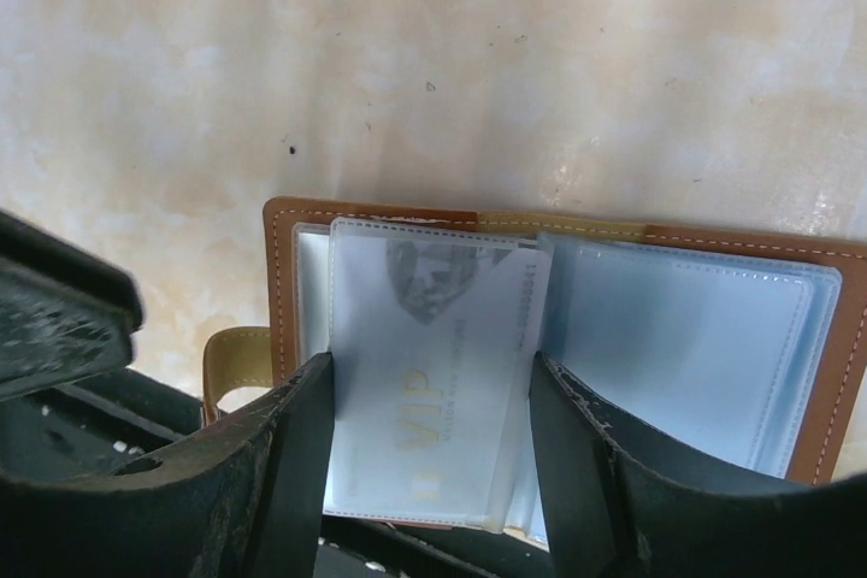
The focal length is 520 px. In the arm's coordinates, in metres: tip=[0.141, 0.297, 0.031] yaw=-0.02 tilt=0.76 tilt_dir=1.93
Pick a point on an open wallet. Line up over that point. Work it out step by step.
Open wallet: at (866, 313)
Going straight down, the gripper lands at: (435, 364)
Gap right in the image: about 0.107 m
Gap up in the image: about 0.020 m
Image right, in the arm's axes = (cos(yaw), sin(yaw)) = (cos(-0.02), sin(-0.02)) = (1.000, -0.020)
Image up, in the arm's axes = (-sin(yaw), cos(yaw)) = (0.020, 1.000)
Move = gap right * image right + gap up * image up = 0.107 * (1.000, -0.020) + 0.020 * (0.020, 1.000) = (0.107, 0.018) m
Target = tip + move = (0.141, 0.297) + (0.107, 0.018) = (0.248, 0.315) m
Distance to move = sqrt(0.107^2 + 0.018^2) = 0.109 m
Lined up before the move (within 0.02 m)? 0.109 >= 0.02, so no
